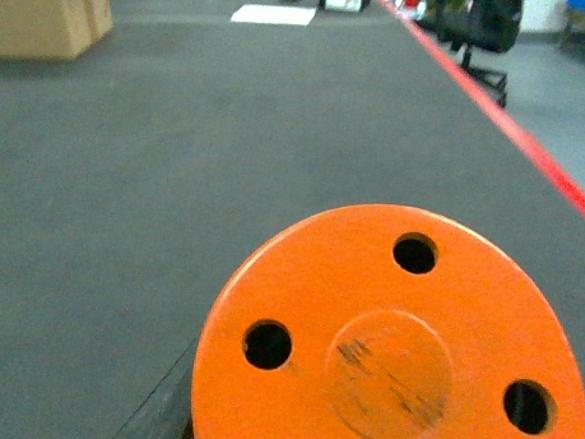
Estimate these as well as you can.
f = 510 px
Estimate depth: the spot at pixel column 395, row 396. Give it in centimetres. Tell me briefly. In camera coordinates, the spot at pixel column 395, row 396 has a depth of 6.5 cm.
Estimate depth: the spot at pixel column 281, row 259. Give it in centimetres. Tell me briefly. In camera coordinates, the spot at pixel column 281, row 259 has a depth of 6.7 cm.
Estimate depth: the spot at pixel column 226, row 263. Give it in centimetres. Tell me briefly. In camera coordinates, the spot at pixel column 226, row 263 has a depth of 50.6 cm.
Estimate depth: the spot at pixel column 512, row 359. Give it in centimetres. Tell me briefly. In camera coordinates, the spot at pixel column 512, row 359 has a depth of 6.7 cm.
